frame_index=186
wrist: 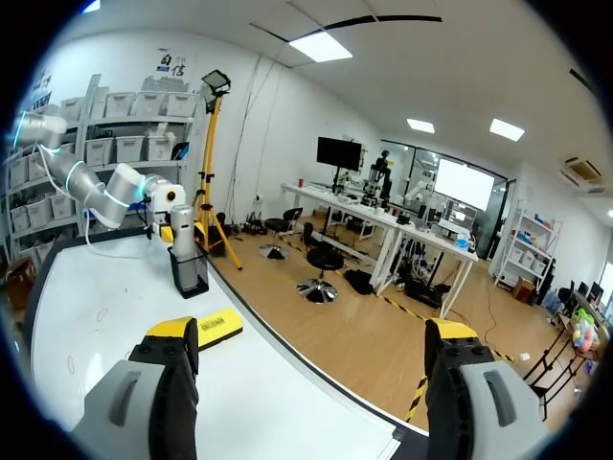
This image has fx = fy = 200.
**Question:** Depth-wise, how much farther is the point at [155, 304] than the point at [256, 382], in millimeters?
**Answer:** Approximately 74 millimetres

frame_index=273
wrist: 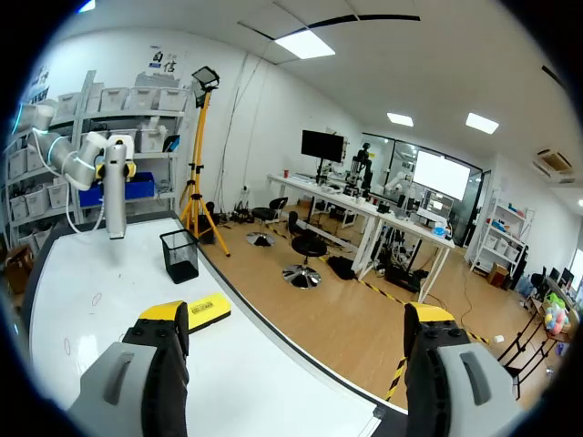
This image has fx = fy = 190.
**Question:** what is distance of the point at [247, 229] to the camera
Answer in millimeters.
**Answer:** Approximately 2577 millimetres

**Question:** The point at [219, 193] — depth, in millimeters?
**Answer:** Approximately 2686 millimetres

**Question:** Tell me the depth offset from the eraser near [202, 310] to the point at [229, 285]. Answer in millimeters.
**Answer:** Approximately 123 millimetres

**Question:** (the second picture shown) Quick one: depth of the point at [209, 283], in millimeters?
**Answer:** Approximately 405 millimetres

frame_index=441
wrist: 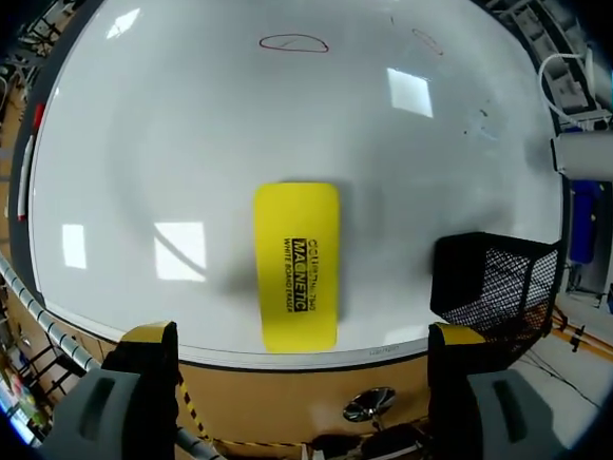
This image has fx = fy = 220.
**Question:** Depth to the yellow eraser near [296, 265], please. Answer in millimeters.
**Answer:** Approximately 128 millimetres

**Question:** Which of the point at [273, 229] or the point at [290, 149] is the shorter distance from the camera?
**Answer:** The point at [273, 229]

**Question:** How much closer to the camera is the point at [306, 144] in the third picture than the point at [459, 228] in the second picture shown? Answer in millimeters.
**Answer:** 3890 millimetres

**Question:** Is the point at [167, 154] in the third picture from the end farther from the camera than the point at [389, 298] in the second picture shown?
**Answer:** No

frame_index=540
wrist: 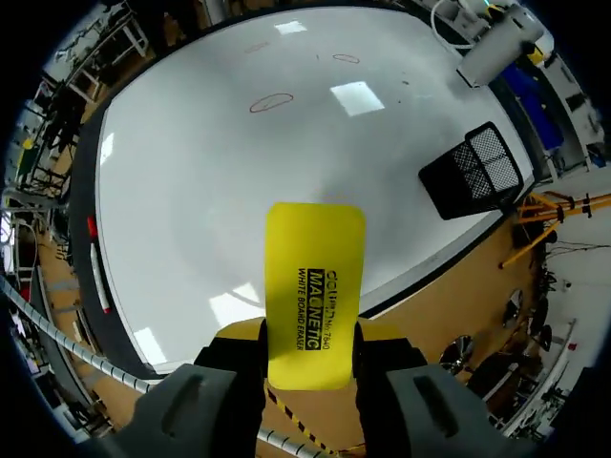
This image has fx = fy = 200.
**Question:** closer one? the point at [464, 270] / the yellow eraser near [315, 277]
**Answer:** The yellow eraser near [315, 277]

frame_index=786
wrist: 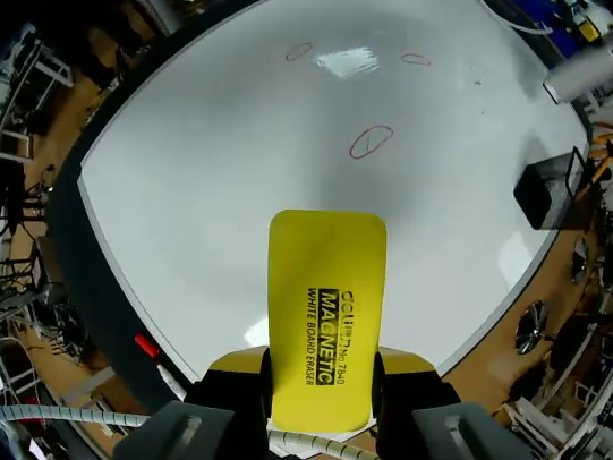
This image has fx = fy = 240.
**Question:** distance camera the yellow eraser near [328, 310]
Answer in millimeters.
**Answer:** Approximately 85 millimetres

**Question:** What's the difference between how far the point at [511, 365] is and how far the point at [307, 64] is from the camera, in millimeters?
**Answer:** Approximately 687 millimetres

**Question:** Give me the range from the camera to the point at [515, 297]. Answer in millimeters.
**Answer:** Approximately 221 millimetres

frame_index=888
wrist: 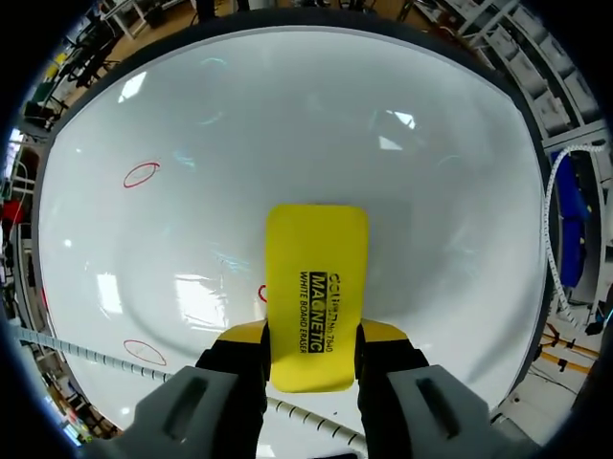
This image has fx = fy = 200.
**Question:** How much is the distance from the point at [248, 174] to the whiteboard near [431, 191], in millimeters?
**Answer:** Approximately 127 millimetres

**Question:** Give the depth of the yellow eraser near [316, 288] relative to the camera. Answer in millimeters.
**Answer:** Approximately 85 millimetres

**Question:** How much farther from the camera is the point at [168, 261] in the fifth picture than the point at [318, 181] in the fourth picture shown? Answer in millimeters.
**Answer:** 35 millimetres

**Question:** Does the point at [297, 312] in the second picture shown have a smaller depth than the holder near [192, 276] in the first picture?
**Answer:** No

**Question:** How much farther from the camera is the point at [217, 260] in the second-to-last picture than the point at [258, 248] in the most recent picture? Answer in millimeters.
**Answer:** 124 millimetres

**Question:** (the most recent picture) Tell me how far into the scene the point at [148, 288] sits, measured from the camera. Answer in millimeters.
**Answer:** Approximately 111 millimetres

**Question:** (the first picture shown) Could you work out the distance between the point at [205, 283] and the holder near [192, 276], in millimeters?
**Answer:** Approximately 49 millimetres

